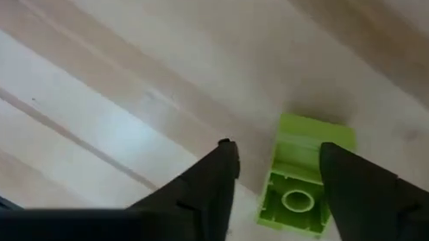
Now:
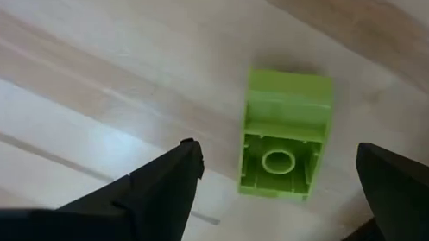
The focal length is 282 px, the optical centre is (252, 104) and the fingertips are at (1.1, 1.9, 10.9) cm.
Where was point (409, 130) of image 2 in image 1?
out of view
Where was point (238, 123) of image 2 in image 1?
[266, 137]
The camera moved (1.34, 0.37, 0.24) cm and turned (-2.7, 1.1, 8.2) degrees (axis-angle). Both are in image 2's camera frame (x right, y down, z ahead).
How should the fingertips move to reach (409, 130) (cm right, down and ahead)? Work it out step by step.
Same point in image 1: out of view, so can't triangulate
Estimated depth ≈ 12.4 cm
Right of the camera = (x - centre x) · depth / focal length = (409 - 252) · 12.4 / 282 = 6.9 cm
Down from the camera = (y - centre y) · depth / focal length = (130 - 104) · 12.4 / 282 = 1.1 cm
Offset = (right, down, depth) - fingertips = (6.9, 1.1, 12.4) - (1.1, 1.9, 10.9) = (5.8, -0.8, 1.5) cm
Would closing now pinch that exact spot? no
